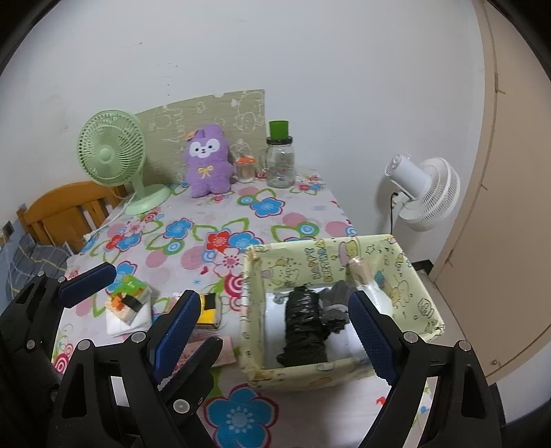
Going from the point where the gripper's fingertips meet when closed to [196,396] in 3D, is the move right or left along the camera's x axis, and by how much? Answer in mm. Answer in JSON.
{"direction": "left", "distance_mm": 36}

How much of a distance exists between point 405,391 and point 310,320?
0.203 metres

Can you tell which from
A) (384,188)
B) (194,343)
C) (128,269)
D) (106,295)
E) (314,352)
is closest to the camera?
(314,352)

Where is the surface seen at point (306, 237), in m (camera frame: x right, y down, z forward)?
(0.064, 0.003, 0.418)

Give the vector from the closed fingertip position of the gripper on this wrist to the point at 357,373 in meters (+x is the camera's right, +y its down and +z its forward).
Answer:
(0.074, 0.086, 0.022)

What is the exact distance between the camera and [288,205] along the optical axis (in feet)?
1.698

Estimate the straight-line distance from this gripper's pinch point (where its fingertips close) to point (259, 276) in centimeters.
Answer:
14.2

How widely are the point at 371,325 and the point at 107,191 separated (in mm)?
884

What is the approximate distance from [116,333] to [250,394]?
0.730 ft

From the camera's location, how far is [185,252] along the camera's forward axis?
39.8cm

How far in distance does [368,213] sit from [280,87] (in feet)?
2.035

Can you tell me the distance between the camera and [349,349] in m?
0.227

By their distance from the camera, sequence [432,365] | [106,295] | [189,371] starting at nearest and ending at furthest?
[432,365]
[189,371]
[106,295]

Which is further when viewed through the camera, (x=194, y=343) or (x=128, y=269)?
(x=128, y=269)

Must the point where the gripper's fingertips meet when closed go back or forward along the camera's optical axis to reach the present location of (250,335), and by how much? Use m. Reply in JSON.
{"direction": "forward", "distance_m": 0.040}

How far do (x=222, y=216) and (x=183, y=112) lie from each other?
0.389 metres

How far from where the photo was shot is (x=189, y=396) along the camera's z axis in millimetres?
67

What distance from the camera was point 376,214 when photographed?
862 mm

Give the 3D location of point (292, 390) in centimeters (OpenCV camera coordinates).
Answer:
(2.1, 17.2, 19.0)

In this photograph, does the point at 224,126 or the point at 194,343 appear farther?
the point at 224,126

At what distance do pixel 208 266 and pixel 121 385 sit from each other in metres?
0.257

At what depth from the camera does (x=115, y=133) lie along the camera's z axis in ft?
1.192

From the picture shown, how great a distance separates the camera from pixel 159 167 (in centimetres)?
64.7

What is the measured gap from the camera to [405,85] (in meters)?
0.516

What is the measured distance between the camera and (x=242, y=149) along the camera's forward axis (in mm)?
652

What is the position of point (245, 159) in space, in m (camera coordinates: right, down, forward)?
(-0.081, -0.222, 0.579)

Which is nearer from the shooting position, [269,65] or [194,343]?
[194,343]
